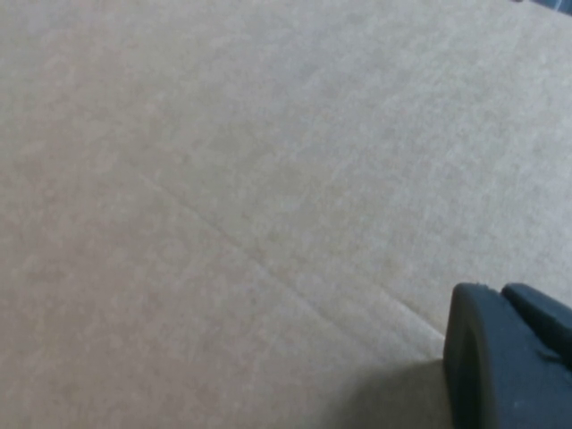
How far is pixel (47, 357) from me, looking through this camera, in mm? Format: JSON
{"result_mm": 136}
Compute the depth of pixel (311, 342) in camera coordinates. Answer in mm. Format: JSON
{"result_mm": 141}
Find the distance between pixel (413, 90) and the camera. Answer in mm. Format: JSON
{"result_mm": 196}
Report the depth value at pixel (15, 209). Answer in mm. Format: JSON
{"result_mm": 166}
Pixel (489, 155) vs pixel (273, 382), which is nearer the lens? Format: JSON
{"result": "pixel (273, 382)"}
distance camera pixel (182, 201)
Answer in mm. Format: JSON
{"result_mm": 172}
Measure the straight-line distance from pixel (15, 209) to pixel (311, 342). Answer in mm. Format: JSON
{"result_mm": 99}
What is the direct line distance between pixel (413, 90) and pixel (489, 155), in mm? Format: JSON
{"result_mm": 38}
